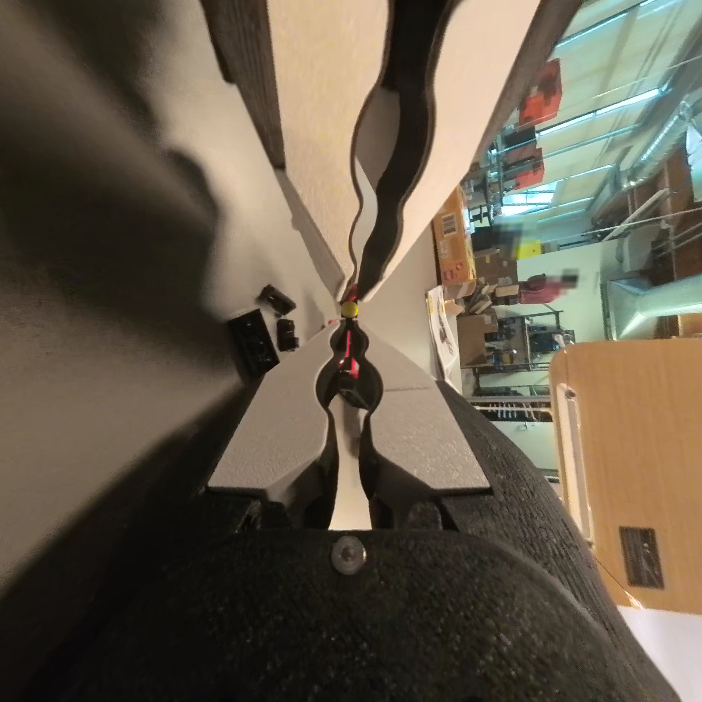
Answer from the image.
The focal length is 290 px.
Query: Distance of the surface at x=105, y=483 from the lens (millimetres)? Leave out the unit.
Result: 80
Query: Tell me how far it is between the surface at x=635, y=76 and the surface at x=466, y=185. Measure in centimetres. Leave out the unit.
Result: 209.8
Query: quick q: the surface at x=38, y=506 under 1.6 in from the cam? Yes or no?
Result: No
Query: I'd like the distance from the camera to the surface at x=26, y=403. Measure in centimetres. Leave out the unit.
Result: 6.8
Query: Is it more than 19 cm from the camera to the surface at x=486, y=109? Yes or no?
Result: No
